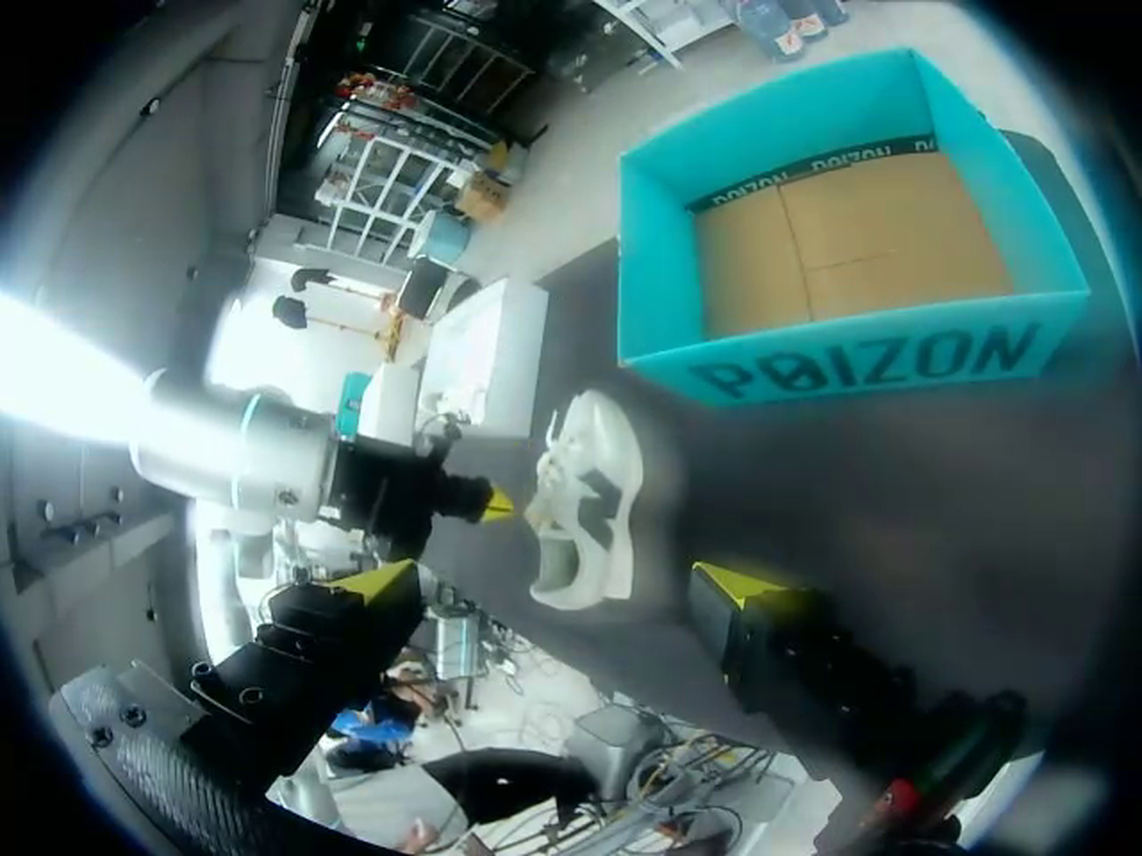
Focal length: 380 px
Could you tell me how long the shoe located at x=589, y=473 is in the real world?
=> 279 millimetres.
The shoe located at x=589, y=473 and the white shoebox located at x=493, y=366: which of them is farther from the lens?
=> The white shoebox.
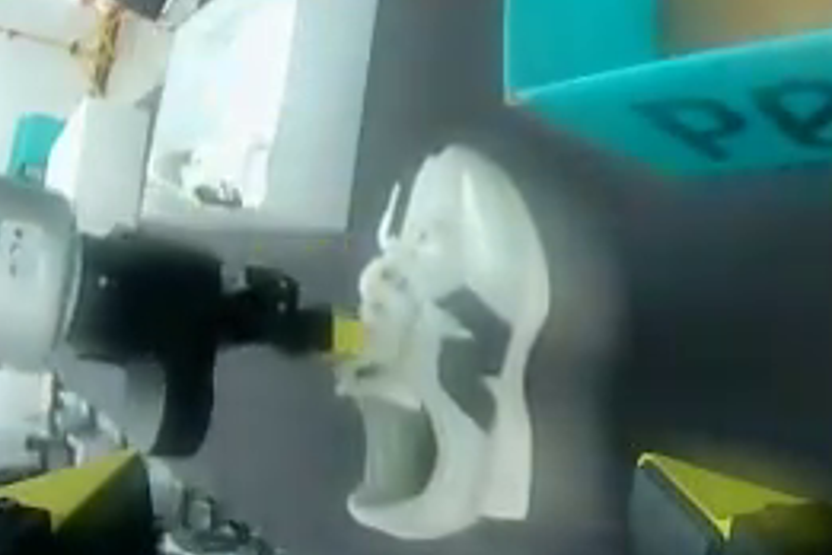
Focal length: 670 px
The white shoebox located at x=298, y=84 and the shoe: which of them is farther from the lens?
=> The white shoebox.
